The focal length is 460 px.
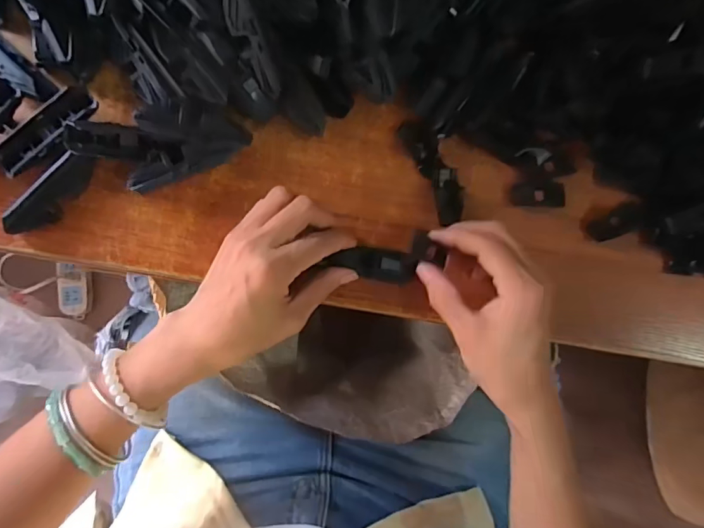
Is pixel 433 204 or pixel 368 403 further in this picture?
pixel 368 403

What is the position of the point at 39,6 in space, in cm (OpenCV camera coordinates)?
(-19.3, -15.9, 28.0)

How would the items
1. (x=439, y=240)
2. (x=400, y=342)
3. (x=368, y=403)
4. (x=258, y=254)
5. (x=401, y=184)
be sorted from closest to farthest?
(x=258, y=254), (x=439, y=240), (x=401, y=184), (x=368, y=403), (x=400, y=342)

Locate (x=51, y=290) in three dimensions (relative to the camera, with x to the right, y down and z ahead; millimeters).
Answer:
(-539, 48, 812)

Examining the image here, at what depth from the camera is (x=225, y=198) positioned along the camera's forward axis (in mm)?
324

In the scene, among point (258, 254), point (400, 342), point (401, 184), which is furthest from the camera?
point (400, 342)

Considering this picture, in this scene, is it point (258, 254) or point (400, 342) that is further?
point (400, 342)

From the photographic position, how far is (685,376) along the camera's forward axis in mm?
758

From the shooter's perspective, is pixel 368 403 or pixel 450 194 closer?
pixel 450 194

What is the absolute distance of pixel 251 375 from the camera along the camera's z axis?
43.8cm

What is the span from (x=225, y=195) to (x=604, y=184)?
0.906 feet

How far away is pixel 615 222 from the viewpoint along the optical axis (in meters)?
0.350

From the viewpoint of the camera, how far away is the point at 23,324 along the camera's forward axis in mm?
615

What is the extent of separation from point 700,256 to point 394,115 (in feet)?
0.809

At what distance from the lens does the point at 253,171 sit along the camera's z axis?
1.067ft

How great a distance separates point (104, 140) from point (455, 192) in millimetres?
239

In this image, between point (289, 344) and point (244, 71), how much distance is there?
281 millimetres

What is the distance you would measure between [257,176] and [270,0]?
4.32 inches

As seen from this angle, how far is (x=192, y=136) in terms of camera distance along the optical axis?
29.8cm

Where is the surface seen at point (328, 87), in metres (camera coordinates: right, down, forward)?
(-0.016, -0.120, 0.313)

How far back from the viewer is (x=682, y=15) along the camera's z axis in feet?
1.021

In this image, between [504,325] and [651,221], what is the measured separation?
157 millimetres

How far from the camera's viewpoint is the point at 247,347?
0.906 ft
